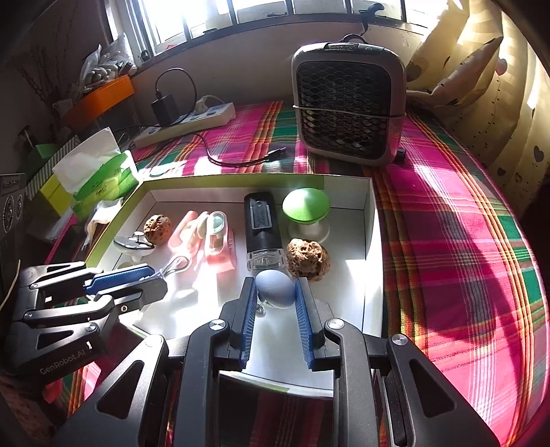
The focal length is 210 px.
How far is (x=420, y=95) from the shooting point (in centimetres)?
26.8

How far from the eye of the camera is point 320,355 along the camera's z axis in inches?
2.59

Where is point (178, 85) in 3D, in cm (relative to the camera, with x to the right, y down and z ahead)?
(-26.7, -40.8, 44.8)

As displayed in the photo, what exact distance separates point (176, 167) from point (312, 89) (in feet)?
0.713

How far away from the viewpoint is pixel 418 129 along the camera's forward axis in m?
0.267

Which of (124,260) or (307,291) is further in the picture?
(124,260)

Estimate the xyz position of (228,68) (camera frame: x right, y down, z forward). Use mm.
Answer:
(-113, -412, 411)

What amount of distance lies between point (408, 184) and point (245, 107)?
1.281 feet

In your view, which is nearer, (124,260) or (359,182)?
(359,182)

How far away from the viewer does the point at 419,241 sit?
144 millimetres

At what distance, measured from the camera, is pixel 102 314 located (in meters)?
0.083

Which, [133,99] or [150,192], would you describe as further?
[133,99]

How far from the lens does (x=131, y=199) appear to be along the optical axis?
19.5 cm

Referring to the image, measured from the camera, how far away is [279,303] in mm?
108

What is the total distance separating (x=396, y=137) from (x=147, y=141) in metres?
0.488

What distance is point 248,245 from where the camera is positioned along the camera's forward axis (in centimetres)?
14.9

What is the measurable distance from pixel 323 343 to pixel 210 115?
1.357ft

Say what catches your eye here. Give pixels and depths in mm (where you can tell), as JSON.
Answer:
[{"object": "grey fan heater", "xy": [347, 103], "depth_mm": 163}, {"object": "plaid cover", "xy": [464, 240]}]
